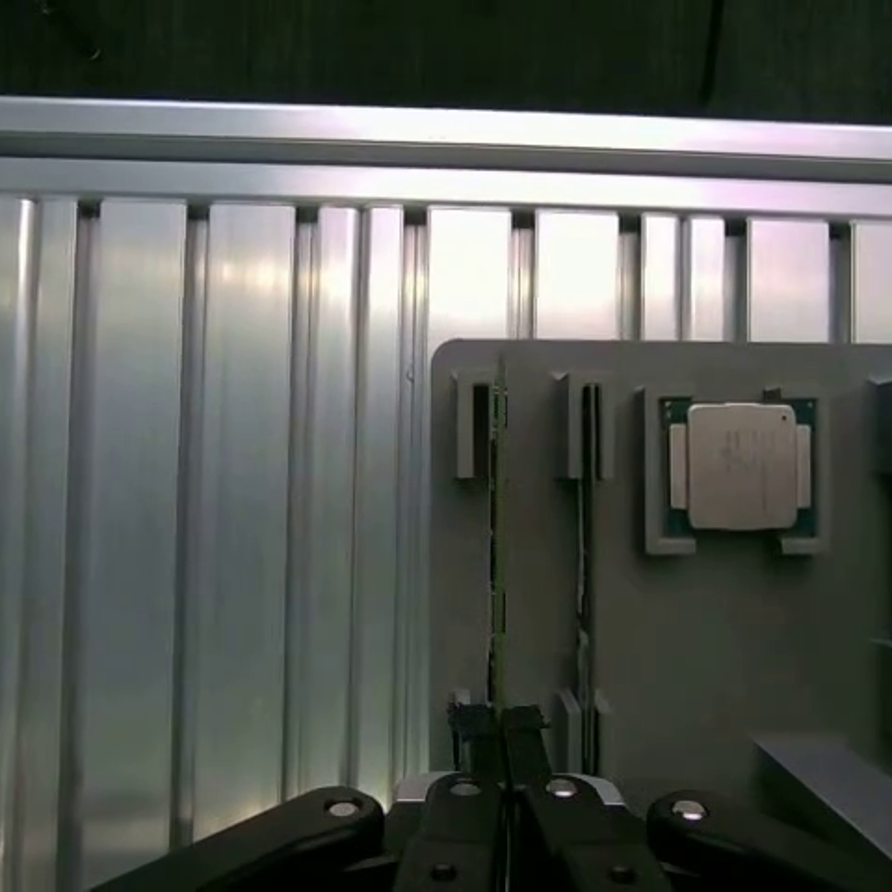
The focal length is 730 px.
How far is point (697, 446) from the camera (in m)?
0.25
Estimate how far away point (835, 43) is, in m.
1.17
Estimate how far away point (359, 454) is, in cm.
26.7
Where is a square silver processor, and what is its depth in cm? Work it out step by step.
Location: (733, 472)
Edge pixels: (740, 404), (740, 530)
Size in pixels = 530 - 404 = 126 px
True size ≈ 4.3 cm
Distance from the camera = focal length * true size / size in pixels = 730 * 4.3 / 126 = 24.9 cm
